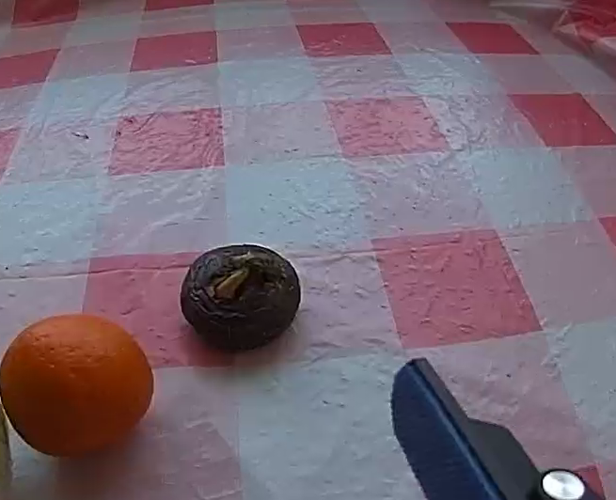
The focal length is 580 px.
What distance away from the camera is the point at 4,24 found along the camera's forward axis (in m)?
0.41

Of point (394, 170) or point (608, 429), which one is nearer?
point (608, 429)

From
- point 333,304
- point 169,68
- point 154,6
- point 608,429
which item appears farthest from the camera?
point 154,6

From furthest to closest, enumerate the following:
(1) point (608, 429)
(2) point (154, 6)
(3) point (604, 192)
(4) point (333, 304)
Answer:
(2) point (154, 6), (3) point (604, 192), (4) point (333, 304), (1) point (608, 429)

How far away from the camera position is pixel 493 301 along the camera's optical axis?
0.706ft

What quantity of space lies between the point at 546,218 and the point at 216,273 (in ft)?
0.50

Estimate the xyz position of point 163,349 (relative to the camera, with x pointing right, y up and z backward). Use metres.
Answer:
(-0.049, -0.035, -0.194)

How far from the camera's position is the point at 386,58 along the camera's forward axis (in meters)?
0.36

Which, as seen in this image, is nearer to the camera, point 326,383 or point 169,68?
point 326,383

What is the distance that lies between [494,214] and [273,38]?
208 mm

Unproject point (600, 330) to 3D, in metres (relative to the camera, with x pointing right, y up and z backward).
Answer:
(0.115, -0.032, -0.205)

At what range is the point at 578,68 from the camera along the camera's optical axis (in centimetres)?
36.4

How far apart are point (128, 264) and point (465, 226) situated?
142 millimetres

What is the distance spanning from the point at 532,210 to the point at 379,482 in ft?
0.49

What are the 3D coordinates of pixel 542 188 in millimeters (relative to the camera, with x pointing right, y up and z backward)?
(115, 28, -265)

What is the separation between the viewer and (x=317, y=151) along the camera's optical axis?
0.28 m

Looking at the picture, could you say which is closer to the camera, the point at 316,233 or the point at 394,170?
the point at 316,233

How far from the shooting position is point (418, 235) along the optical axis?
0.787 ft

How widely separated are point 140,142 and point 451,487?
9.50 inches

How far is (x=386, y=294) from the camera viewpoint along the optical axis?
216 mm

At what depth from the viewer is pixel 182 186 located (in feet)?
0.85

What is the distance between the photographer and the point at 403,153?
281 mm

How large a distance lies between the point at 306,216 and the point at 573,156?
0.15 metres
